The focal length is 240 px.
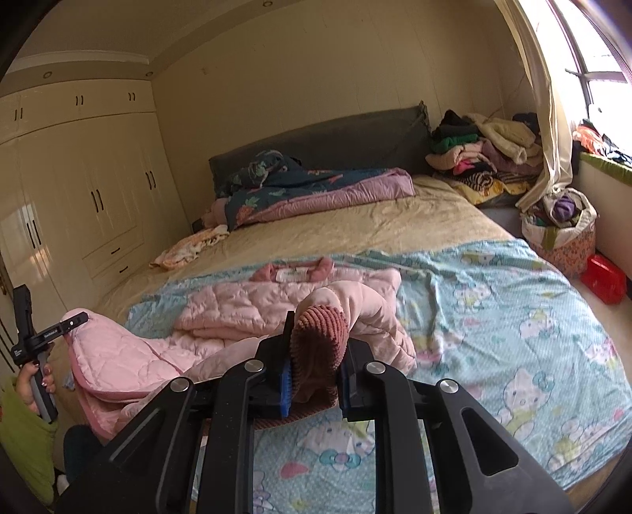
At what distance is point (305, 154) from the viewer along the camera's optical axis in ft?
6.562

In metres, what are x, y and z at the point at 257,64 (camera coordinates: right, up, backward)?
(-0.585, 2.013, -1.855)

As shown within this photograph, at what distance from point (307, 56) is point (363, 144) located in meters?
1.130

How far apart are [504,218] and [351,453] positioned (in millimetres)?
1639

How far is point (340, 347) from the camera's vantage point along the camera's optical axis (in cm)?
8.1

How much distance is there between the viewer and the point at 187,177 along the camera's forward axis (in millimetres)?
2565

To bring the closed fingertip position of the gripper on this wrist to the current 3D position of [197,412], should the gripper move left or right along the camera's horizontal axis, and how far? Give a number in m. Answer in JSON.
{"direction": "left", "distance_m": 0.037}

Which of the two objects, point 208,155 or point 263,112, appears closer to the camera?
point 263,112

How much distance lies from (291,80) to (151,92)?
1.954 m

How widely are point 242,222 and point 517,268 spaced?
1.464 meters

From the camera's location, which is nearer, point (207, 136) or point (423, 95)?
point (423, 95)

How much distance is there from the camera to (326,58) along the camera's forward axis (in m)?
1.739

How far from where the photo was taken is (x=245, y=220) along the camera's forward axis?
1503mm

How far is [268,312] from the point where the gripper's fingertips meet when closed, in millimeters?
351

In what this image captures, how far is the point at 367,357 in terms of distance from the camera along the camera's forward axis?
83mm

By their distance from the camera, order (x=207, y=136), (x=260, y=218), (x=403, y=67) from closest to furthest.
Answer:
(x=260, y=218) → (x=403, y=67) → (x=207, y=136)

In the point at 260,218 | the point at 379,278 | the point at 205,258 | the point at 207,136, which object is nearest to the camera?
the point at 379,278

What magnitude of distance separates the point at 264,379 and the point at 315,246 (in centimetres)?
84.0

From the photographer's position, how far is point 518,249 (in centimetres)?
50.3

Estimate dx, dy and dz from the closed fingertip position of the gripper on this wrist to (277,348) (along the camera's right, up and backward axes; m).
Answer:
(-0.015, 0.004, 0.044)

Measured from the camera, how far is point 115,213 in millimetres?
1789

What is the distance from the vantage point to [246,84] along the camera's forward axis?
1975 millimetres

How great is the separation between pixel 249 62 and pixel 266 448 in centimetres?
288.2

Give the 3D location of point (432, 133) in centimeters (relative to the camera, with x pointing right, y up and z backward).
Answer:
(98.4, 105.3, -164.6)

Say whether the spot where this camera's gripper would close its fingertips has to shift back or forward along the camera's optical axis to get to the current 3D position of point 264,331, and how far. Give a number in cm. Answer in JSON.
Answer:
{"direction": "forward", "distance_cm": 30.0}

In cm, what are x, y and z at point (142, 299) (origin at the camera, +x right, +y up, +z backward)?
(-69.8, -16.1, -79.3)
